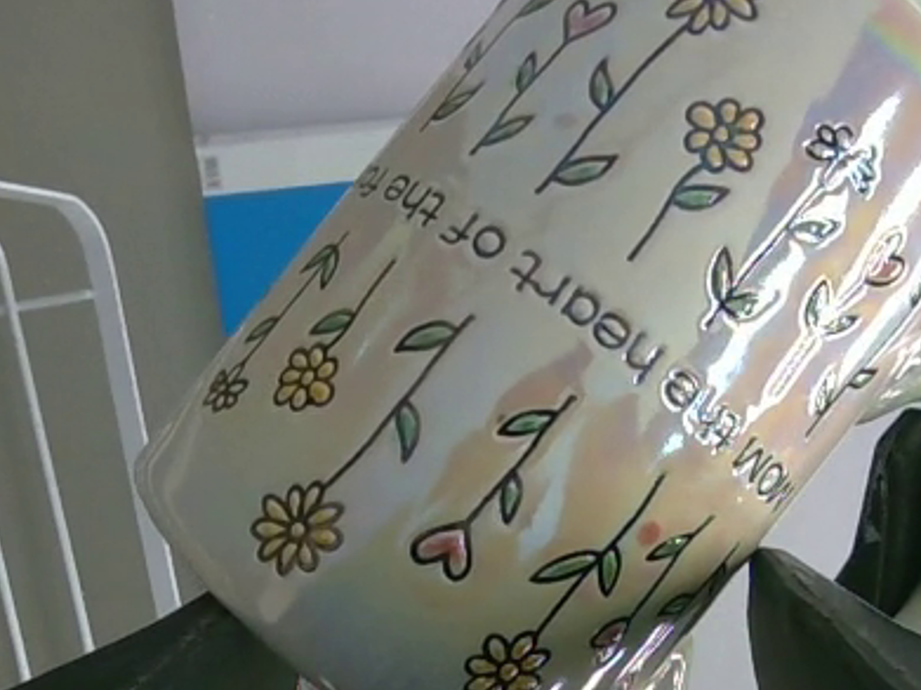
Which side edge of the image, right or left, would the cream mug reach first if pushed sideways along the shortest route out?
Right.
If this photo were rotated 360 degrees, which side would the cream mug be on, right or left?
Right.
